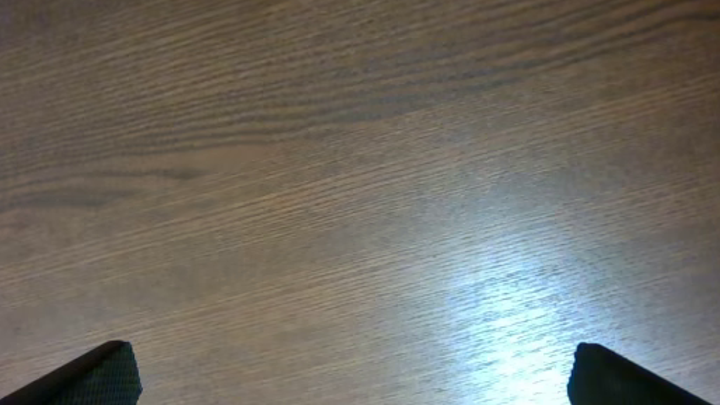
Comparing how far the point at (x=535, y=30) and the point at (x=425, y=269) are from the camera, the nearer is the point at (x=535, y=30).
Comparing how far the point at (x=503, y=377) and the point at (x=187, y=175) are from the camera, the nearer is the point at (x=187, y=175).
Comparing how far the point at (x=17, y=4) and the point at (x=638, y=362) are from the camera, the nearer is the point at (x=17, y=4).
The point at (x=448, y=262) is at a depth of 250 mm.
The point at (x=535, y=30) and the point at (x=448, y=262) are 125 mm apart.
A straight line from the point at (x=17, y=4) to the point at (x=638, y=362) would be 381 mm long.
